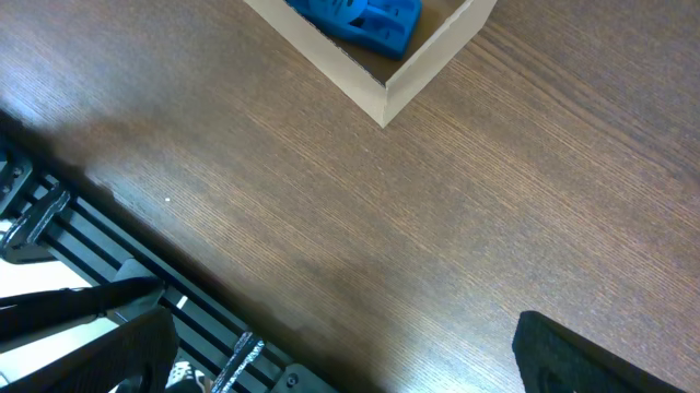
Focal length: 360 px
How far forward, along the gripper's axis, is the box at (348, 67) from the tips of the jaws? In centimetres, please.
20.8 cm.
